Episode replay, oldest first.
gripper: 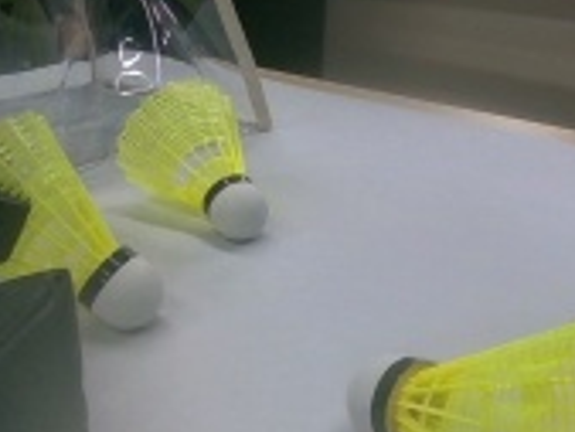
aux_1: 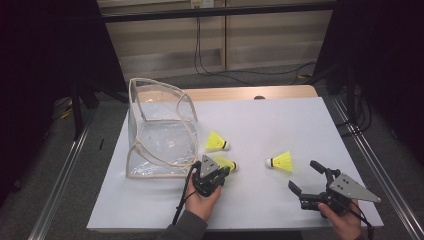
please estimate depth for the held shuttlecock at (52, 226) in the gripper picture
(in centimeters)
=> 26.2 centimetres
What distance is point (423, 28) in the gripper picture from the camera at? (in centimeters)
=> 183.3 centimetres
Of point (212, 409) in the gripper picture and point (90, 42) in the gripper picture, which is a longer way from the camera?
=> Point (90, 42) in the gripper picture
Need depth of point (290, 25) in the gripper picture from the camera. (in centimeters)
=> 142.3 centimetres
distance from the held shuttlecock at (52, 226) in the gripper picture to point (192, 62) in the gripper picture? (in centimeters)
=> 23.3 centimetres
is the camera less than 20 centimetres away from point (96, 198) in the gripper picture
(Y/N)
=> N
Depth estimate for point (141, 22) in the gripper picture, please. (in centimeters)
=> 43.7 centimetres
